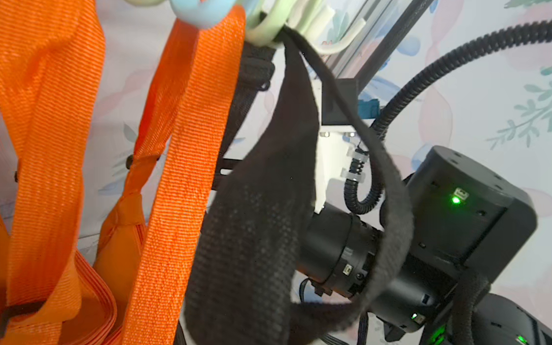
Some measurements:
<question>Of the spot at (202, 77) and the spot at (530, 187), which lies nearer to the camera? Reply in plain English.</question>
<answer>Of the spot at (202, 77) and the spot at (530, 187), the lower depth value goes to the spot at (202, 77).</answer>
<question>What's the as-the-crow-flies distance from the spot at (476, 253) to the spot at (471, 3), in centimetres? Round it. Reply in plain English.</question>
<answer>Going straight from the spot at (476, 253) to the spot at (471, 3) covers 47 cm.</answer>
<question>How big is the depth gap between the spot at (542, 131) and the spot at (476, 253), in centimetres? Round it. Reply in plain English.</question>
<answer>Subtracting the depth of the spot at (476, 253) from that of the spot at (542, 131) gives 29 cm.</answer>
<question>Determine whether the spot at (291, 280) is positioned at a distance of less than 3.4 cm from the camera. (Y/N)</question>
<answer>N</answer>
<question>the camera and the spot at (471, 3) less than 23 cm apart? (Y/N)</question>
<answer>N</answer>
<question>Work out how far the spot at (551, 228) is from the camera's viewpoint. Answer in centimetres. Round it. Reply in plain English.</question>
<answer>The distance between the lens and the spot at (551, 228) is 51 cm.</answer>
